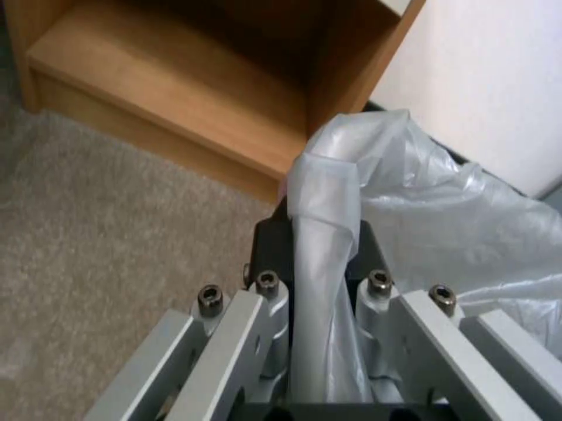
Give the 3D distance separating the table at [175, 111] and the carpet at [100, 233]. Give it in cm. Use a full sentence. In the real scene, the table at [175, 111] and the carpet at [100, 233] are separated by 15.1 centimetres, point to point.
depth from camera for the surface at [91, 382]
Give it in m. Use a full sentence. The surface at [91, 382] sits 0.271 metres from the camera.
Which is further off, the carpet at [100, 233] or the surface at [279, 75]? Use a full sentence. Of the carpet at [100, 233] and the surface at [279, 75], the one with the larger depth is the surface at [279, 75].
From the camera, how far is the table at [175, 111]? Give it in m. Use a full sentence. From the viewpoint of this photo, the table at [175, 111] is 0.390 metres away.
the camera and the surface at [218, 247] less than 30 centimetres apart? No
